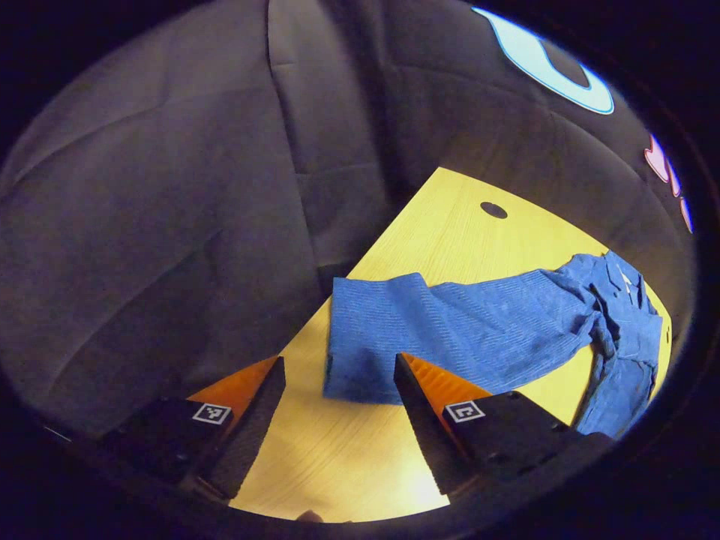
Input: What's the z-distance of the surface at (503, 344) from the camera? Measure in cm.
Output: Around 21.2 cm.
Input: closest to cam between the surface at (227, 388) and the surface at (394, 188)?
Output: the surface at (227, 388)
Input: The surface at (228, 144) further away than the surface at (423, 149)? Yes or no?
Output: no
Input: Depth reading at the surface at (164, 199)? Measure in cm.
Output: It's 34.4 cm away.
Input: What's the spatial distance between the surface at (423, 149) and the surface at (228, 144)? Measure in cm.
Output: Somewhere around 45.6 cm.
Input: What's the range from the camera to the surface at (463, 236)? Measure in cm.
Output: 35.5 cm, roughly.
